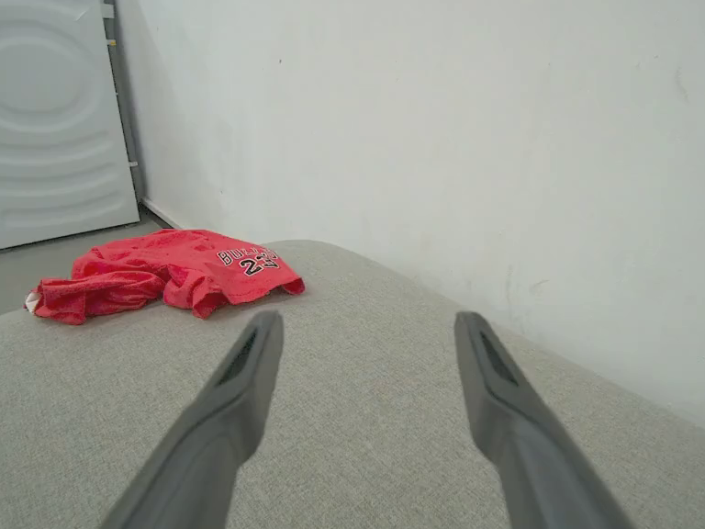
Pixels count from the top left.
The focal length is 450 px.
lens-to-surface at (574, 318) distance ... 50.1 cm.
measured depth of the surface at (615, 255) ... 44.7 cm.
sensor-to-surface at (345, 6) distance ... 64.3 cm.
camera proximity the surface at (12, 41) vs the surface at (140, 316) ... The surface at (140, 316).
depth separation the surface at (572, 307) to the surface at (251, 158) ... 47.2 cm.
